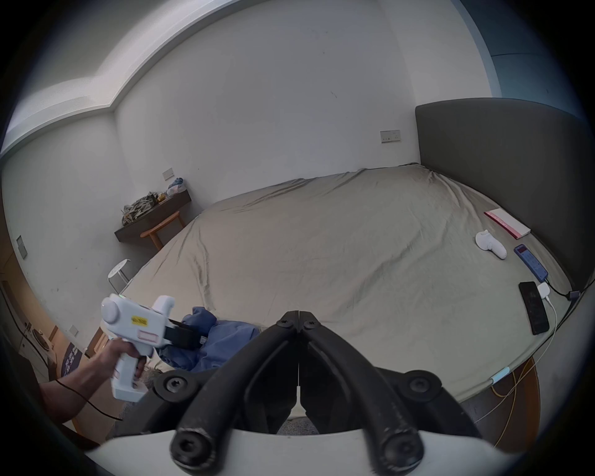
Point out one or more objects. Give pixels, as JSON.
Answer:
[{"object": "headboard", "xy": [502, 161]}, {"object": "charger cable", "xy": [550, 303]}, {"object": "white controller", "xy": [490, 244]}]

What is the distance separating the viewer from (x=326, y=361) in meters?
0.06

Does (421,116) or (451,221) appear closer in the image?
(451,221)

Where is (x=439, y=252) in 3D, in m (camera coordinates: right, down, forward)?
(0.413, 0.040, 0.403)

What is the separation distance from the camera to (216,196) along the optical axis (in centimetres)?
164.2

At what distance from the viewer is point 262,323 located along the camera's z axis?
379 mm

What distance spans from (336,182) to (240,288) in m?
0.96

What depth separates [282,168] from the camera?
56.16 inches

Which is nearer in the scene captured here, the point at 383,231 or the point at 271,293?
the point at 271,293

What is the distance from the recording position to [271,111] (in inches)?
45.83

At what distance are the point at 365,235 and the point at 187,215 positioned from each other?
6.497 feet

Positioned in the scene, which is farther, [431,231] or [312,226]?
[312,226]

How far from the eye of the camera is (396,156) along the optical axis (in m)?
1.23

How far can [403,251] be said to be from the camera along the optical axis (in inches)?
17.93

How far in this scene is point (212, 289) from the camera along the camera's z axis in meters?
0.53

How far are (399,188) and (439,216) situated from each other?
14.01 inches

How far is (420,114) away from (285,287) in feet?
4.91

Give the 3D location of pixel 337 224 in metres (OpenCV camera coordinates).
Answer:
(0.157, -0.055, 0.677)
